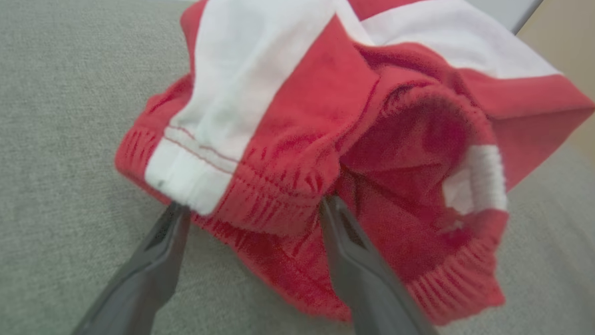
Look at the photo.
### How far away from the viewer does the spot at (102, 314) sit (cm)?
It's 5.8 centimeters away.

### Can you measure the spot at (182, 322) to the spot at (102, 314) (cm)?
Roughly 4.5 centimeters in a straight line.

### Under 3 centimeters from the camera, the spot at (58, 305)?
no

